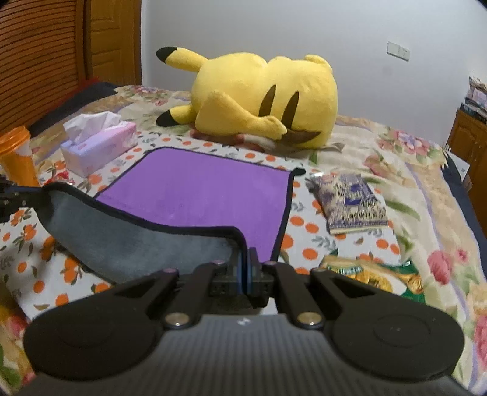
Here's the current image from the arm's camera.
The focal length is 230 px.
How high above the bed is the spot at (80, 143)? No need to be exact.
5 cm
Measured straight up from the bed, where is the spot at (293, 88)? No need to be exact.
14 cm
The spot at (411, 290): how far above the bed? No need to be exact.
4 cm
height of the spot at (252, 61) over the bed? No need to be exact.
19 cm
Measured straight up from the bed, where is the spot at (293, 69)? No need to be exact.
18 cm
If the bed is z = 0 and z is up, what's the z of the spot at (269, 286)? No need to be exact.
13 cm
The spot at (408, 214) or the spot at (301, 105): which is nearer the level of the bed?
the spot at (408, 214)
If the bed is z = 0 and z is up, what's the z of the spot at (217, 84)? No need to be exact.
12 cm
